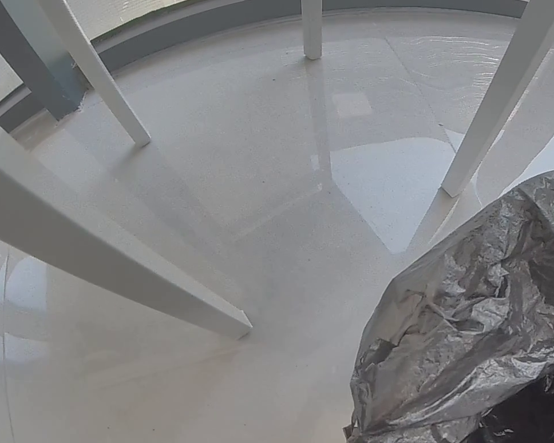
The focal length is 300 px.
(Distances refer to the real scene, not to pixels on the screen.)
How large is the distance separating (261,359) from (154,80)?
577mm

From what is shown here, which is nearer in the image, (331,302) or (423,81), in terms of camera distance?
(331,302)

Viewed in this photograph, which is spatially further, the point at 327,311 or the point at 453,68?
the point at 453,68

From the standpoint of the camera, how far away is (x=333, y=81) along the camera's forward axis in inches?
19.96

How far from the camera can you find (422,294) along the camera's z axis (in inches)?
3.38

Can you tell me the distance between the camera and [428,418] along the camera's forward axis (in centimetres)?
6.3

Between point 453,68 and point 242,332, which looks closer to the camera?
point 242,332

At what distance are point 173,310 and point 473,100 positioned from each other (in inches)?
21.74

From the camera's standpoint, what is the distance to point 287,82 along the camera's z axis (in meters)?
0.521

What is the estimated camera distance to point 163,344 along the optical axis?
34.5 centimetres

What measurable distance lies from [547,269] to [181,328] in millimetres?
365

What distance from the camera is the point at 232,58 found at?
1.930 ft

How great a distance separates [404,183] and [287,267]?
196 millimetres

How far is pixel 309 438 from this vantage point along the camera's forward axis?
0.260m

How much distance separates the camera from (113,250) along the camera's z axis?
0.138 meters

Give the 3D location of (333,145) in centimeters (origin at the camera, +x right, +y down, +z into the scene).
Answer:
(7.8, -11.2, 43.5)

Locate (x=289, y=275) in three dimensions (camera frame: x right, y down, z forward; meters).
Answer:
(0.014, 0.064, 0.352)

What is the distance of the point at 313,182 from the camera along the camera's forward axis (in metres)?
0.410

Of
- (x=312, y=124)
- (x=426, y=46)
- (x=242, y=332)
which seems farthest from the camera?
(x=426, y=46)

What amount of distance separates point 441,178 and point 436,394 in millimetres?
382

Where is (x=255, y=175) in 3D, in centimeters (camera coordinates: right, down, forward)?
(-3.1, -6.5, 43.3)

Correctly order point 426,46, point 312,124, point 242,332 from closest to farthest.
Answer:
point 242,332 < point 312,124 < point 426,46

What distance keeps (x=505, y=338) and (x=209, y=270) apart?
34.6cm
